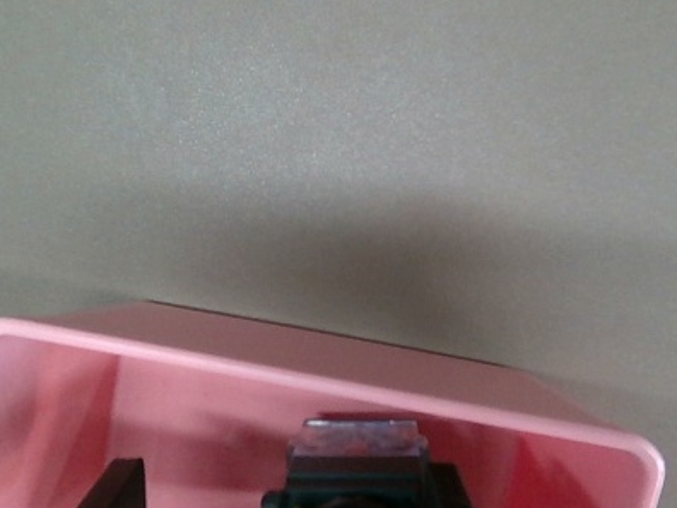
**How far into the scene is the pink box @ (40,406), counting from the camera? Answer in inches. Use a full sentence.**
Relative to the camera, the pink box @ (40,406) sits at a depth of 6.3 in.

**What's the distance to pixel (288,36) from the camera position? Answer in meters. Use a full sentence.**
The estimated depth of pixel (288,36) from the camera is 0.195 m.

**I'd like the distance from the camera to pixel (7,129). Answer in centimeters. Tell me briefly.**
The distance from the camera to pixel (7,129) is 20.1 cm.

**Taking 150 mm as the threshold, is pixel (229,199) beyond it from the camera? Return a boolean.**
True

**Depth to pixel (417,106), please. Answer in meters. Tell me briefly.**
Looking through the camera, pixel (417,106) is about 0.196 m away.

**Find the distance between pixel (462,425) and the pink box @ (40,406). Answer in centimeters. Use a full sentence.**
In the real scene, pixel (462,425) and the pink box @ (40,406) are separated by 12.0 cm, point to point.

